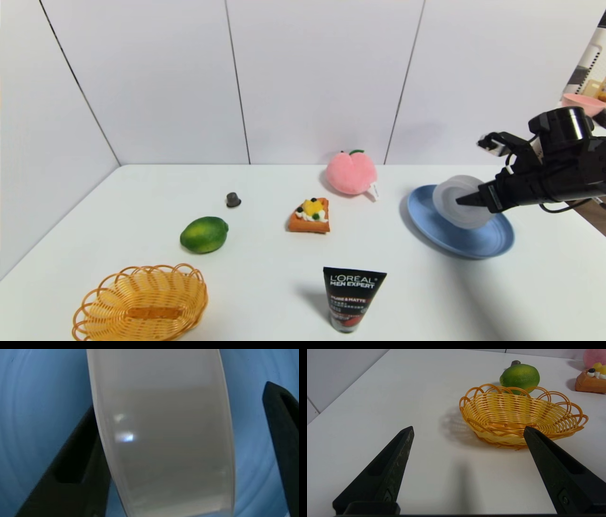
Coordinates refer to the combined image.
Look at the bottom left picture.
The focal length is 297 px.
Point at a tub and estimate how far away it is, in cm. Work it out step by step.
Location: (159, 394)
Endpoints: (95, 414), (226, 388)
Size in the image = √((226 − 95)² + (414 − 388)²) = 134 px
Physical size ≈ 4.1 cm
Depth = focal length × physical size ÷ size in the image = 297 × 4.1 ÷ 134 = 9.1 cm
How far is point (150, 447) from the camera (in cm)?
9.1
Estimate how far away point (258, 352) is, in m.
0.190
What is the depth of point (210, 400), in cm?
9.0
